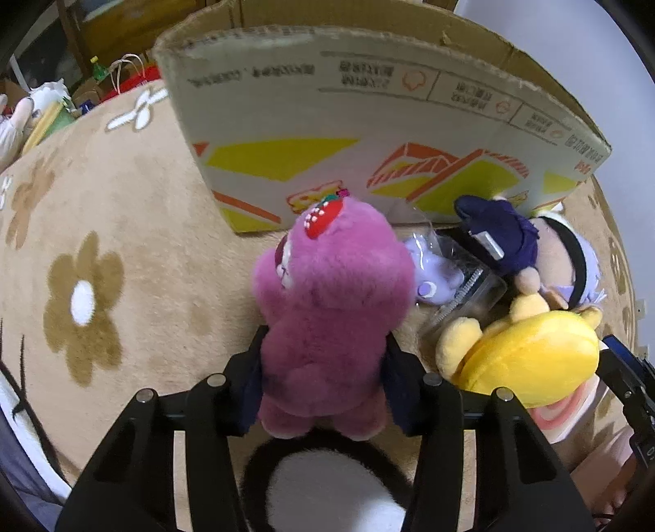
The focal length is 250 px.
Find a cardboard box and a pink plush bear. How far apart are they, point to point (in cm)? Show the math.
Cardboard box: at (401, 104), depth ≈ 6.6 cm
Pink plush bear: at (335, 285), depth ≈ 8.7 cm
Gap across the image ≈ 6.2 cm
Depth gap = 8.7 - 6.6 = 2.1 cm
Straight-line distance = √(gap across the image² + depth gap²) = √(6.2² + 2.1²) = 6.5 cm
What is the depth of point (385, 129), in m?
0.077
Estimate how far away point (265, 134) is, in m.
0.074
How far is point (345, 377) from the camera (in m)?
0.087
